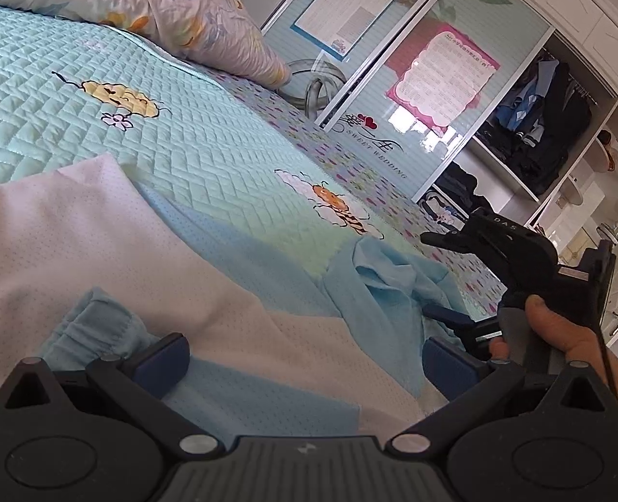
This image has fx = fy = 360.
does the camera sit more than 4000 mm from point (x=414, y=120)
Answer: no
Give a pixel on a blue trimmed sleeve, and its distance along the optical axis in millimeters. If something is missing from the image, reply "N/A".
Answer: (x=98, y=330), 103 mm
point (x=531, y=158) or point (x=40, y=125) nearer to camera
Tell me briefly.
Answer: Point (x=40, y=125), I think.
